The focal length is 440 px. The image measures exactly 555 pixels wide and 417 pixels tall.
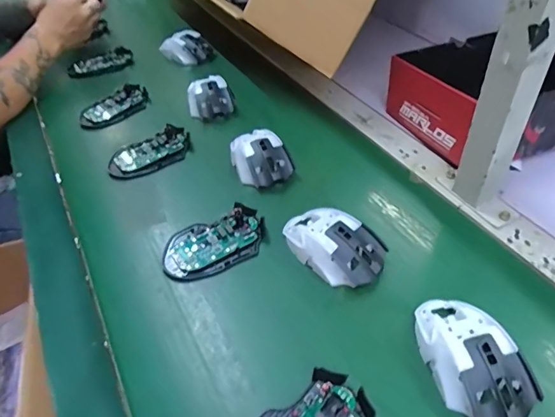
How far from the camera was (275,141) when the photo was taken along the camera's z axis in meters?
0.563

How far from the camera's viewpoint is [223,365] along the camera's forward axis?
0.382m

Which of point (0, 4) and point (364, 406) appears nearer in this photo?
point (364, 406)

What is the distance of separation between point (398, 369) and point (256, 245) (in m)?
0.190

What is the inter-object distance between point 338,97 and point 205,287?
39.8 cm

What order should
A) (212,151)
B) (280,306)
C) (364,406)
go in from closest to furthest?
1. (364,406)
2. (280,306)
3. (212,151)

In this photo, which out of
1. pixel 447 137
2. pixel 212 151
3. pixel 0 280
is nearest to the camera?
pixel 447 137

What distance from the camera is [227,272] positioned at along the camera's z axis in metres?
0.458

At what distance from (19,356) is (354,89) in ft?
2.515

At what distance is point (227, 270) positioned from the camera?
0.460m

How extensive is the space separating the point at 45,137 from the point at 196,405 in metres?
0.476

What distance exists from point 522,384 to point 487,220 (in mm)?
202

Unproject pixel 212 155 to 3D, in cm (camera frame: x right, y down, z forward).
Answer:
(-9.0, -7.3, 60.5)

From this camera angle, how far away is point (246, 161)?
0.547 metres

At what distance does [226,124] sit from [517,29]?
403 millimetres

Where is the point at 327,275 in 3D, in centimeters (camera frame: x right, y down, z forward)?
(5.0, 6.7, 43.9)

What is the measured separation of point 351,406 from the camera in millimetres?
344

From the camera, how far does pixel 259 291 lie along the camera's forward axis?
1.445 ft

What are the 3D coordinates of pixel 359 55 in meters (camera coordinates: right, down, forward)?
(0.153, -0.287, 0.823)

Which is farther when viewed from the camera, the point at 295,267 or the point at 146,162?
the point at 146,162

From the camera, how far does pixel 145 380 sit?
1.256 ft

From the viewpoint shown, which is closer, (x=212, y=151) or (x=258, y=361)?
(x=258, y=361)

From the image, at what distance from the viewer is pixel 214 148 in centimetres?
61.6
